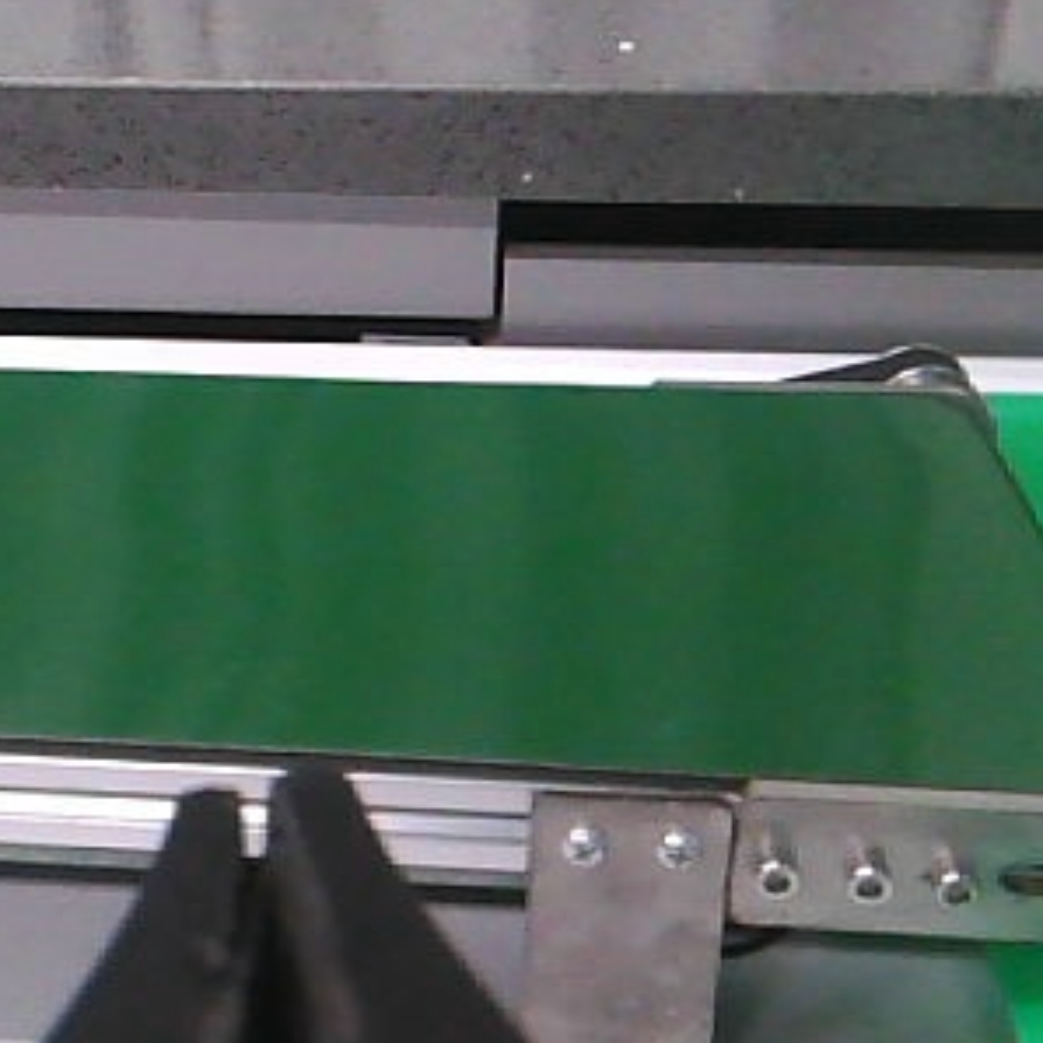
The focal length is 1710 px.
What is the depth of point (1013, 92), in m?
0.530
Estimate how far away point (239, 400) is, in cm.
41.2
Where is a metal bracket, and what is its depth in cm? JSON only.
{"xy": [628, 869], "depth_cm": 28.8}
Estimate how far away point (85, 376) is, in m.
0.426
